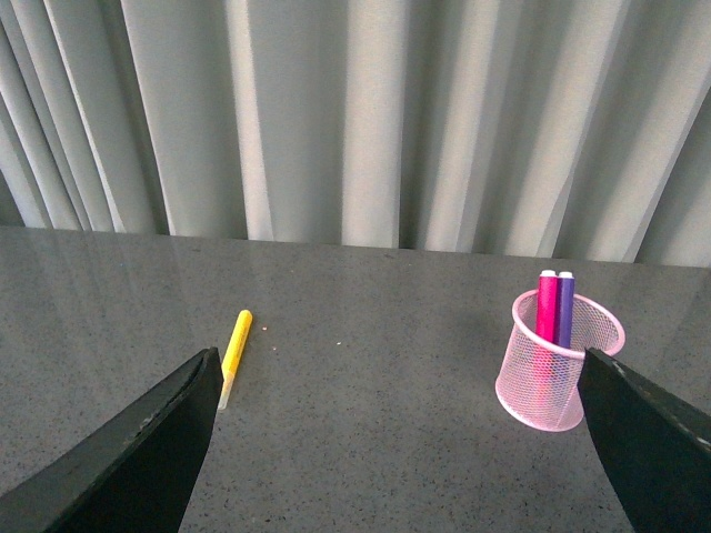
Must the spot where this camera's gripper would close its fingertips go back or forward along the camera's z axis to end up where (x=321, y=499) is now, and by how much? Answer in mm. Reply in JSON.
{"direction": "forward", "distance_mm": 228}

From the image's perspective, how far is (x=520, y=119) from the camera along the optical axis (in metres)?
0.59

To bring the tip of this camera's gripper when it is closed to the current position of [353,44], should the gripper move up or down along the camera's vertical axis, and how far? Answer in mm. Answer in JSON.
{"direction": "up", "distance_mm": 299}

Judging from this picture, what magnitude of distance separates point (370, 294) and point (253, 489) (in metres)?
0.29

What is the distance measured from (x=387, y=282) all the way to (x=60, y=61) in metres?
0.49

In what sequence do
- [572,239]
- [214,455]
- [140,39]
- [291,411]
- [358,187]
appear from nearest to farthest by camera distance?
[214,455] < [291,411] < [140,39] < [358,187] < [572,239]

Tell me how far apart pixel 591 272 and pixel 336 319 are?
1.300 feet

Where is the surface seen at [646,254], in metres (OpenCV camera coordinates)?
(0.460, -0.029, 0.696)

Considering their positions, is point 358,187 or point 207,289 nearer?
point 207,289

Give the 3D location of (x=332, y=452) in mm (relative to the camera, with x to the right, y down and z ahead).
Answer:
(-19, 148, 365)

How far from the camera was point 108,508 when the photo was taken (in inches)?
2.43

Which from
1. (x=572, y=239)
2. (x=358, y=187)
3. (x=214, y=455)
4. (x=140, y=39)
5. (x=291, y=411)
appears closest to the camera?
(x=214, y=455)

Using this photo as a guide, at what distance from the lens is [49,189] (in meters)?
0.64

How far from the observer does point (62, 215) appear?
672 millimetres

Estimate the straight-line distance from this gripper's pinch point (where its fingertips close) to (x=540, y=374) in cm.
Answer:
30.7

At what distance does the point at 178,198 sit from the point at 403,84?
355 mm

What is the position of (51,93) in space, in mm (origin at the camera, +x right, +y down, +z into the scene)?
(-382, -226, 552)

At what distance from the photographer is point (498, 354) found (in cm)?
47.6

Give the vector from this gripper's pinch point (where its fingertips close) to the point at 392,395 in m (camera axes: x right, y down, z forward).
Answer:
(0.027, 0.095, 0.320)

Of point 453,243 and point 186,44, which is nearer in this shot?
point 186,44

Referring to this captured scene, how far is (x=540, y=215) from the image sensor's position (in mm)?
629

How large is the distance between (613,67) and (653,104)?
72 mm

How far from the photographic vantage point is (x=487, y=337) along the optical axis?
50.2cm

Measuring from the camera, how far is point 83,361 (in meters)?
0.45

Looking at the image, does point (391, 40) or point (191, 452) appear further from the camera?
point (391, 40)

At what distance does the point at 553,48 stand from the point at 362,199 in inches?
11.87

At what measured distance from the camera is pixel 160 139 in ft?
1.93
